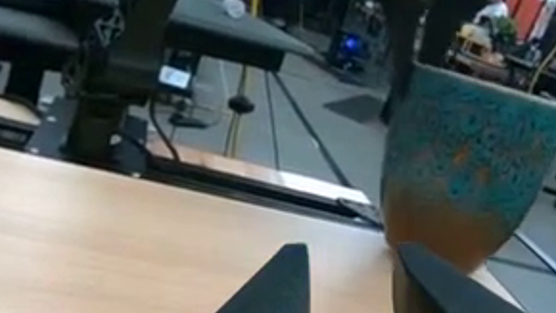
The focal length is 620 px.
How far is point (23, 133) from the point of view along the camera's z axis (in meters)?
0.719

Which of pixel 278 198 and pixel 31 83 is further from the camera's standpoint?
pixel 31 83

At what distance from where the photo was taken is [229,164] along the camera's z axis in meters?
0.849

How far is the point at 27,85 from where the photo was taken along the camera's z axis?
3.183ft

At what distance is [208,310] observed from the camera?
0.919 ft

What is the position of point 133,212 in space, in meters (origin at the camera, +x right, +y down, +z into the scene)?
(-0.079, 0.031, 0.342)

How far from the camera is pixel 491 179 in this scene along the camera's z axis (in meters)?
0.338

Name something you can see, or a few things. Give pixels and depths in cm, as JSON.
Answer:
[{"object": "dark teal-and-brown speckled mug", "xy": [468, 175], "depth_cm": 34.3}]

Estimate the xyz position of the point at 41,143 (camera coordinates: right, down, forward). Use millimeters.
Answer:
(-254, -14, 672)

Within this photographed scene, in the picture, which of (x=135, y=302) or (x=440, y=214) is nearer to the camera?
(x=135, y=302)

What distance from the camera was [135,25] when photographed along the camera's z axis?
0.624m

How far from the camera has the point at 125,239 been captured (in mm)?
313

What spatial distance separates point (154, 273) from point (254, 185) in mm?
483

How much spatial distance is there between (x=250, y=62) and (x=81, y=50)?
519 millimetres

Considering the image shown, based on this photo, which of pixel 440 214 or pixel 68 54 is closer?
pixel 440 214

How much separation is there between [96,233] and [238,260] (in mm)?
75

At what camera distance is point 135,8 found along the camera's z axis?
0.614 meters

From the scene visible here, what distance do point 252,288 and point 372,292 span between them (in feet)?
0.902
